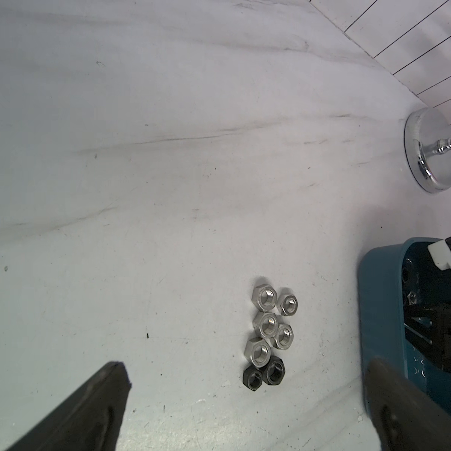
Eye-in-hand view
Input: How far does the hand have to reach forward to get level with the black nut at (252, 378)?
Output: 10.2 cm
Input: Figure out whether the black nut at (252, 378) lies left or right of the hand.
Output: right
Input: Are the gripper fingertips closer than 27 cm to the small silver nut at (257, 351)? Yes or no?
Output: yes
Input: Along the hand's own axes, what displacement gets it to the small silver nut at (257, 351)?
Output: right: 2.5 cm, down: 14.1 cm and forward: 11.8 cm
